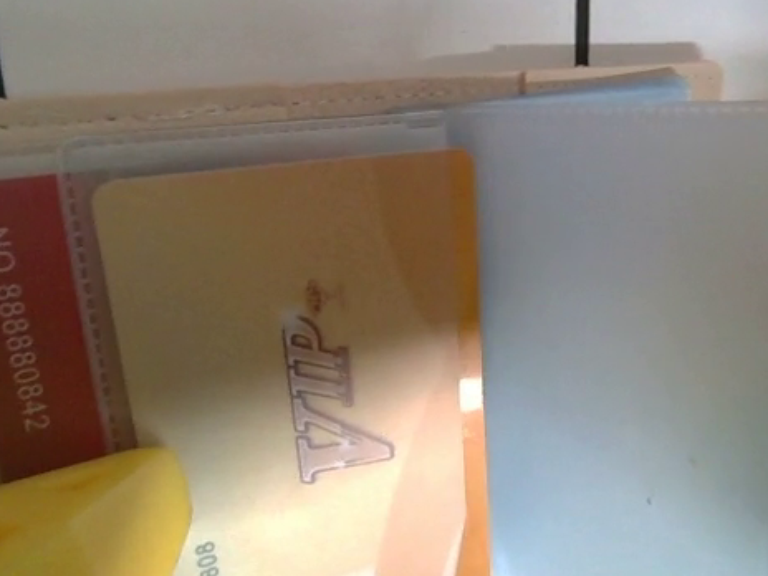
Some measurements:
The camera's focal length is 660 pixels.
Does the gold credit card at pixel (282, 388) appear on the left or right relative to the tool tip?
left
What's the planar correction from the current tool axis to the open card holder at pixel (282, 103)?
3.1 cm left, 4.7 cm up
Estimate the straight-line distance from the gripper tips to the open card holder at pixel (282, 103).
6.4 cm
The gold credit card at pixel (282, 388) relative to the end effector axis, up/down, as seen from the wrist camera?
1.0 cm up
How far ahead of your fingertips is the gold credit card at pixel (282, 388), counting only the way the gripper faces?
0.8 cm
